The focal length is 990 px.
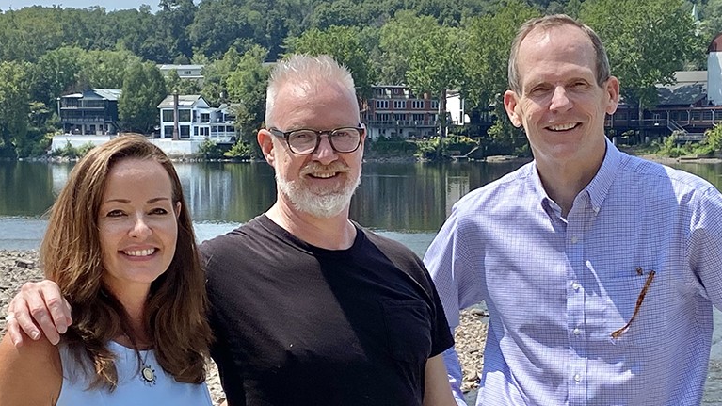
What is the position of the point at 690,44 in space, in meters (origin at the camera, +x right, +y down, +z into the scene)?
(24.96, -11.98, 75.05)

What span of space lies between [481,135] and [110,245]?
72.6 m

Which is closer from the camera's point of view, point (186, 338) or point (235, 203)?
point (186, 338)

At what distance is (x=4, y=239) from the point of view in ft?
93.8

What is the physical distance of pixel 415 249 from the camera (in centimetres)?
2616

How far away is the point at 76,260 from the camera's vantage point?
101 inches

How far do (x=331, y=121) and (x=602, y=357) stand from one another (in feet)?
3.55

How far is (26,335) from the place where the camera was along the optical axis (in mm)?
2385

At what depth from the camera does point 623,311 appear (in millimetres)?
2978

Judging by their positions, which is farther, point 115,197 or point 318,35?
point 318,35

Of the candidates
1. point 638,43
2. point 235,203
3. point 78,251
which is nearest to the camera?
point 78,251

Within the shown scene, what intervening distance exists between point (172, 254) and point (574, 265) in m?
1.22

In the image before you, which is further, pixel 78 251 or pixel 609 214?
pixel 609 214

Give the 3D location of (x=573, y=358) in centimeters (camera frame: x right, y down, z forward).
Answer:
(65, 47, 302)

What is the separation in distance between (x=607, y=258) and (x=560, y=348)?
0.31 meters

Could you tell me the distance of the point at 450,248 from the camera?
3324mm

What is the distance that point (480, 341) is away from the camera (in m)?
13.5

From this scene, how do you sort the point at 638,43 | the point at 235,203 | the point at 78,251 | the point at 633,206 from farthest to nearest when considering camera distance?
the point at 638,43 > the point at 235,203 > the point at 633,206 > the point at 78,251

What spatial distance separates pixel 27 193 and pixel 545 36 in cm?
4591

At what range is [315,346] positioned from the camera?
9.31ft

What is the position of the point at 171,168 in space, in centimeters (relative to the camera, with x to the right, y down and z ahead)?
(-53, -10, 277)

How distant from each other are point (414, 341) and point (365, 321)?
18 centimetres

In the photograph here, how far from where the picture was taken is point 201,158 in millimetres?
76381
